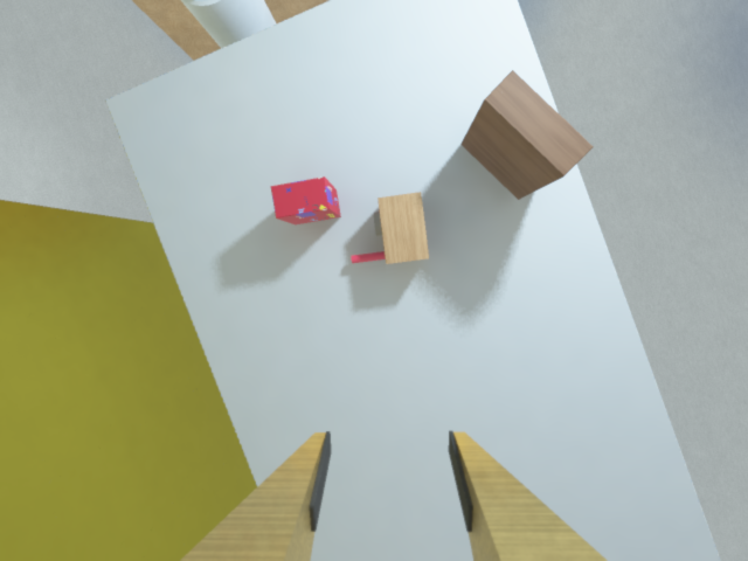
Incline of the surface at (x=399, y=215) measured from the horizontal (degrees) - 0 degrees
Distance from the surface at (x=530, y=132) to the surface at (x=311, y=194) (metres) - 0.21 meters
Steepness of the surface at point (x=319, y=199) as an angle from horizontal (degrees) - 0 degrees
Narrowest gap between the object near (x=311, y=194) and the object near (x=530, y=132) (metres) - 0.16 meters
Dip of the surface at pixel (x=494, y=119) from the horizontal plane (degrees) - 89 degrees
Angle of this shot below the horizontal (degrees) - 85 degrees
